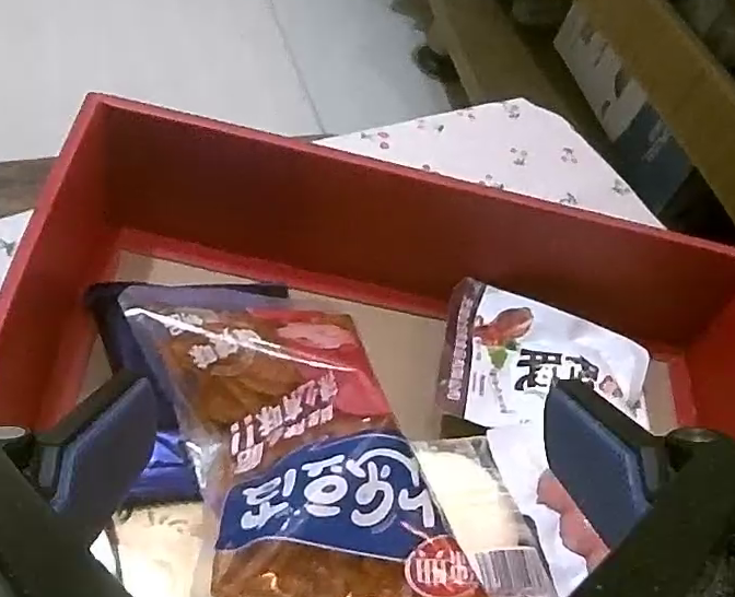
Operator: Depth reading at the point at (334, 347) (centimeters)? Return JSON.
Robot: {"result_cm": 24.4}
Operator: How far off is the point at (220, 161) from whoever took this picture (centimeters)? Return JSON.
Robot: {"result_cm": 28.7}
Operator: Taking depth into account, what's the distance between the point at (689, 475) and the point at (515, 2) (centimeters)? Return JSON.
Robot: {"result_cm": 76.7}
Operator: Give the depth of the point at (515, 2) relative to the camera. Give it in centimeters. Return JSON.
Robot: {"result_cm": 78.1}
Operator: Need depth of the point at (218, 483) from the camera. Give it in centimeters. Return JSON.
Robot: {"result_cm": 22.6}
